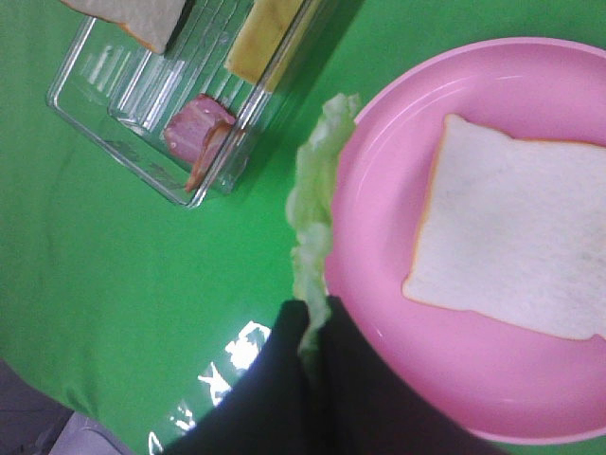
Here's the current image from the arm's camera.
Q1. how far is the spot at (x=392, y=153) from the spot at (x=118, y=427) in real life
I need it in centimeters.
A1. They're about 29.0 cm apart.

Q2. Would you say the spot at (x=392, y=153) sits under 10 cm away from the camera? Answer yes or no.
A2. no

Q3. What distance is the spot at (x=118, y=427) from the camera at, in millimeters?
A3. It's roughly 364 mm from the lens.

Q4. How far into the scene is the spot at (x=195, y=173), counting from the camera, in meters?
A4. Depth: 0.242 m.

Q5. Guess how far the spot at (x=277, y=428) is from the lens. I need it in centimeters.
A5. 6.7 cm, roughly.

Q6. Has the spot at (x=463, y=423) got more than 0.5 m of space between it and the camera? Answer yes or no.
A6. no

